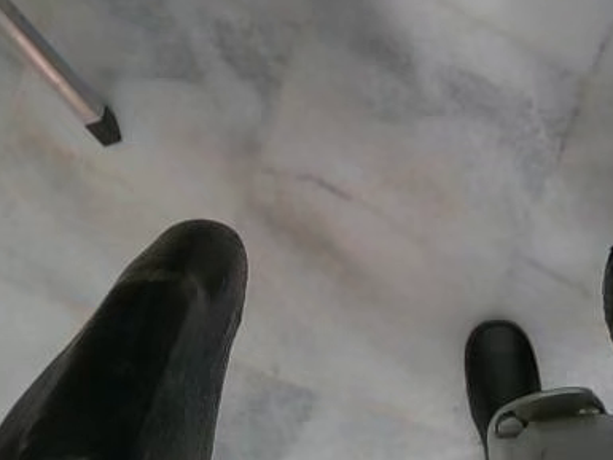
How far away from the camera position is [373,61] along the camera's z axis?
2.107 feet

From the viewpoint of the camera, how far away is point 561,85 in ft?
2.00

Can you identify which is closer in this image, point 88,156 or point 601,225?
point 601,225

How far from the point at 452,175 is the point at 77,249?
1.315 ft

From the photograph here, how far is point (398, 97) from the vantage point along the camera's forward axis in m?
0.64

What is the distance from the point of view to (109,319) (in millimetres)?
71

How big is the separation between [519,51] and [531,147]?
0.316 feet

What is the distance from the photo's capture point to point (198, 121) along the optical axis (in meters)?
0.68

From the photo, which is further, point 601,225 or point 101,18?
point 101,18

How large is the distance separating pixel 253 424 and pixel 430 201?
29.0cm

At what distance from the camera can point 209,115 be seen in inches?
26.57

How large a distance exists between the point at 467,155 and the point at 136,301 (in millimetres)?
589

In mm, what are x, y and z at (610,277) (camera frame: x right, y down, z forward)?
(49, 8, 99)

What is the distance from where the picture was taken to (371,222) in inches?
25.49

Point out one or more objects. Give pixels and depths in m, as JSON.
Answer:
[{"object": "marble floor", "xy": [379, 113], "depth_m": 0.643}]

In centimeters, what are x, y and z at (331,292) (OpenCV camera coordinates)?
(2.7, 6.3, 65.7)

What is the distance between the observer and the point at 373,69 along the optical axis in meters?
0.64
